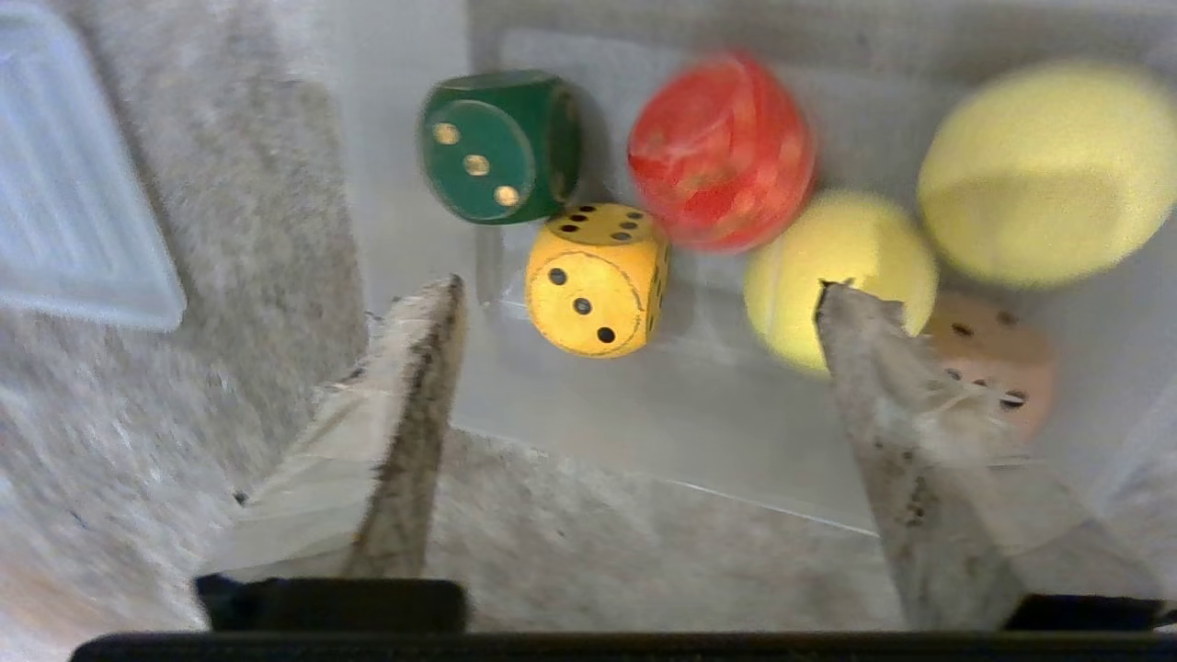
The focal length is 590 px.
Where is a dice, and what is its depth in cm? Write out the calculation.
Position in the image: (500, 118)
Endpoints: (421, 157), (580, 139)
Size in pixels = √((580 - 421)² + (157 - 139)²) = 160 px
Actual size ≈ 5.8 cm
Distance = focal length · actual size / size in pixels = 590 · 5.8 / 160 = 21.4 cm
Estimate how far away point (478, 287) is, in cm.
29.9
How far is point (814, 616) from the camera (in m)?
0.335
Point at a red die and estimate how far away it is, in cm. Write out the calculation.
Position in the image: (721, 139)
Endpoints: (676, 78), (769, 239)
Size in pixels = √((769 - 676)² + (239 - 78)²) = 186 px
Actual size ≈ 5.5 cm
Distance = focal length · actual size / size in pixels = 590 · 5.5 / 186 = 17.4 cm
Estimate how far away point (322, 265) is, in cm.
32.8
